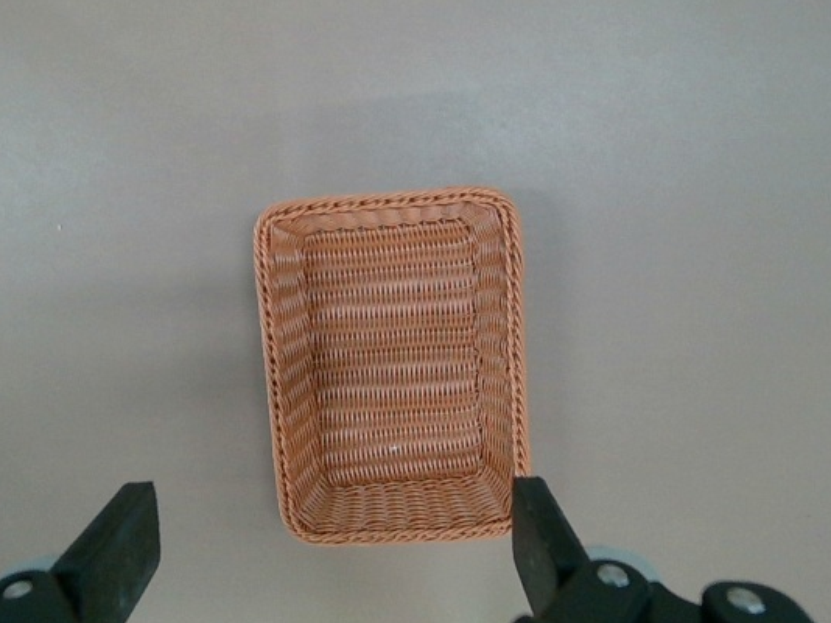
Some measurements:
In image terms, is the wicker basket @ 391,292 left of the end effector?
no
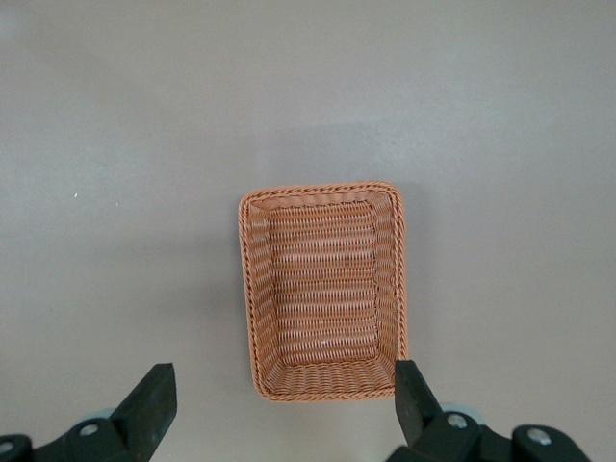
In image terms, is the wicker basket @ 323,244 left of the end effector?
no
